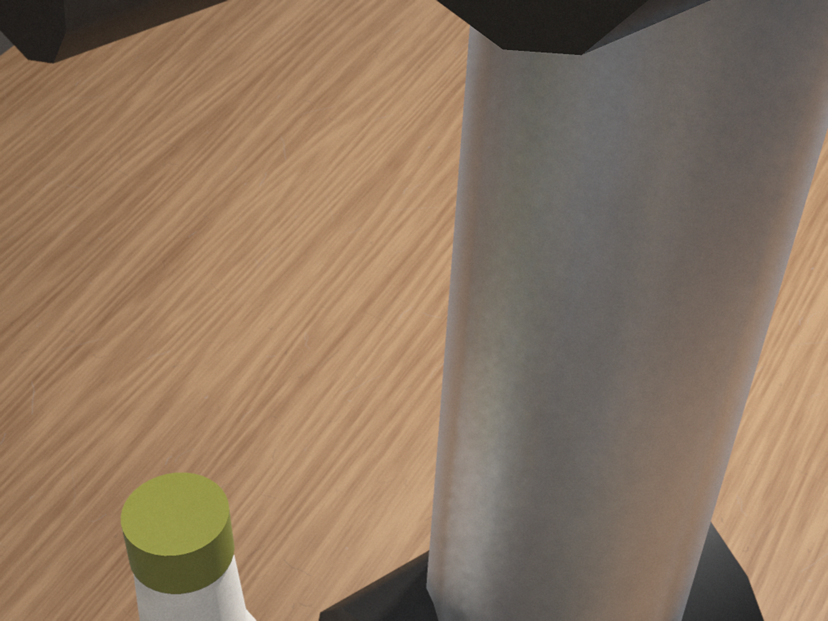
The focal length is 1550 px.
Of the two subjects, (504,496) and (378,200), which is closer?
(504,496)

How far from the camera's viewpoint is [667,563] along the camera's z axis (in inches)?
16.65

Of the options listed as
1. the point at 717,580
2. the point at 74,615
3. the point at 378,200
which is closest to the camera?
the point at 717,580

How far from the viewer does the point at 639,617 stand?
0.438 metres

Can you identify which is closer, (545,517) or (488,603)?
(545,517)

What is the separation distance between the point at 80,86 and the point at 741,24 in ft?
2.503

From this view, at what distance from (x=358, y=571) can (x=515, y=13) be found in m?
0.464

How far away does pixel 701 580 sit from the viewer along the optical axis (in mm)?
496

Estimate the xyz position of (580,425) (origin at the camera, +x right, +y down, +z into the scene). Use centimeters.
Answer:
(4.0, 2.8, 37.0)

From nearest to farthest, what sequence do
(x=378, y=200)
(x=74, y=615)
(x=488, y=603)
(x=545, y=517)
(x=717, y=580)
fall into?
(x=545, y=517) → (x=488, y=603) → (x=717, y=580) → (x=74, y=615) → (x=378, y=200)

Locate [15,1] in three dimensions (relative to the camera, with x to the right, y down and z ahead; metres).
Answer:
(-0.116, -0.090, 0.452)

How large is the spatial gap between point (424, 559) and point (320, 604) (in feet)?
0.631

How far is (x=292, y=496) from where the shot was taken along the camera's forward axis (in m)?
0.737

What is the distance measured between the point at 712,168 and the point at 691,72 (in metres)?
0.025

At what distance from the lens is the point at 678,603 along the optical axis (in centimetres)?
45.5

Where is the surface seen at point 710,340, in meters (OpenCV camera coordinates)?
(0.068, 0.007, 0.354)

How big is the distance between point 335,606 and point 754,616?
0.136 metres

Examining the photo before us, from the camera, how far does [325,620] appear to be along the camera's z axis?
51.2 centimetres

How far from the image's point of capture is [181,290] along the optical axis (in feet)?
2.776

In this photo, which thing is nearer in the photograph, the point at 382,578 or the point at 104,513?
the point at 382,578

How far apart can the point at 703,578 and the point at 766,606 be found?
0.206 metres

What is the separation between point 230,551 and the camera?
436mm

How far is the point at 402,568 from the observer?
1.705ft
